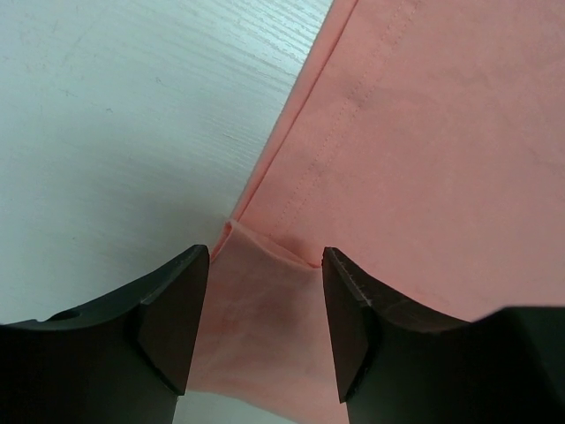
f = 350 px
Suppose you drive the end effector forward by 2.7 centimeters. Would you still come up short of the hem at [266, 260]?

No.

